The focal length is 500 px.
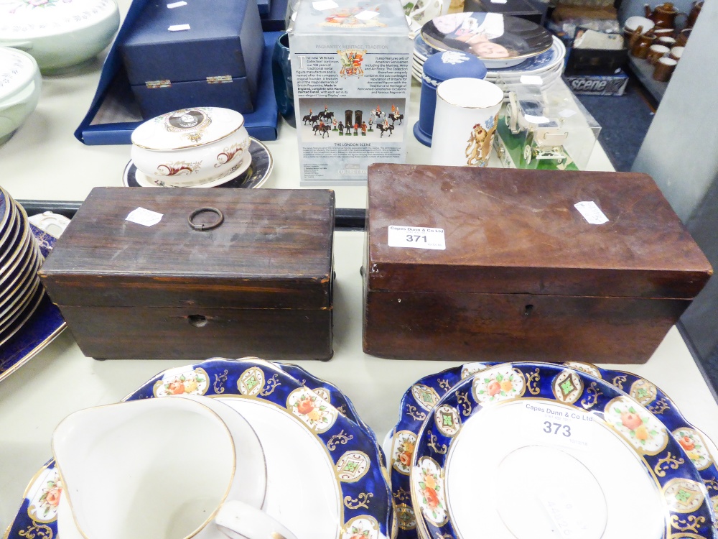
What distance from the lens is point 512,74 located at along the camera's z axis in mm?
886

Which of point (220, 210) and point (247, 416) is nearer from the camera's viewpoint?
point (247, 416)

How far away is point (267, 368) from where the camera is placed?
49cm

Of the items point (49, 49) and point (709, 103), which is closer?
point (709, 103)

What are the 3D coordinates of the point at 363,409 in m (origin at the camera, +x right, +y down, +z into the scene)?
(0.01, 0.16, 0.57)

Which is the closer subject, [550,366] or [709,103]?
[550,366]

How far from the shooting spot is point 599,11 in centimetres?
230

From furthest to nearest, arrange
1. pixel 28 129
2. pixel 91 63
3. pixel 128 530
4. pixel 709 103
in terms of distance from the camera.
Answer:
pixel 91 63, pixel 28 129, pixel 709 103, pixel 128 530

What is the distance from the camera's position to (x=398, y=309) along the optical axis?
55 cm

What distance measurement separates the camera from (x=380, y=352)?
1.99 feet

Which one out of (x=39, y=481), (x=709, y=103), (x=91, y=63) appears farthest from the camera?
(x=91, y=63)

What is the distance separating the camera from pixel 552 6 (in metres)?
2.25

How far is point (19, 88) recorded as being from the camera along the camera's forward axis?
2.70 ft

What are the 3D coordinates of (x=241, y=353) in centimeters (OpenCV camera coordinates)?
(-14, 10, 60)

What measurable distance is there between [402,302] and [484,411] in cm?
14

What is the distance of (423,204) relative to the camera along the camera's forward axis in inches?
22.8

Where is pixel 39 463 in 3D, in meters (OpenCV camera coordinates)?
(-0.34, 0.20, 0.52)

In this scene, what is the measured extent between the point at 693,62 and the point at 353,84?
0.46 metres

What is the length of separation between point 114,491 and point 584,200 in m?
0.56

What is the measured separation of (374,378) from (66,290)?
0.35m

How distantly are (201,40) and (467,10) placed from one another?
870 millimetres

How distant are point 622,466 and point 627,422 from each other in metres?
0.04

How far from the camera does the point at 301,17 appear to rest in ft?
2.36
